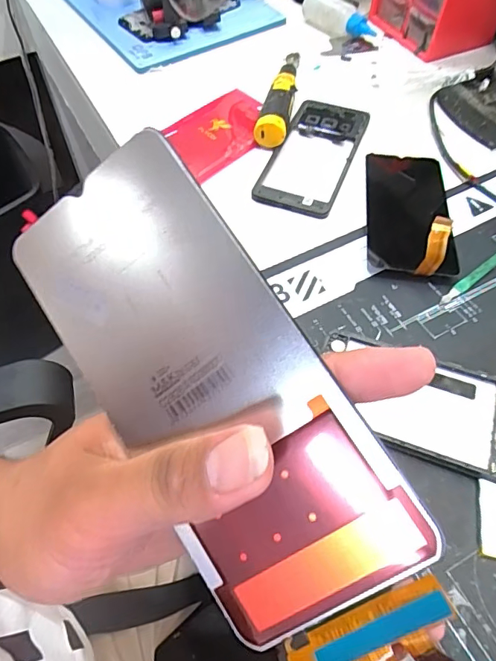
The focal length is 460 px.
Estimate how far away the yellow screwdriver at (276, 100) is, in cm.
49.7
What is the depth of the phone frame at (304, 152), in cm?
45.8
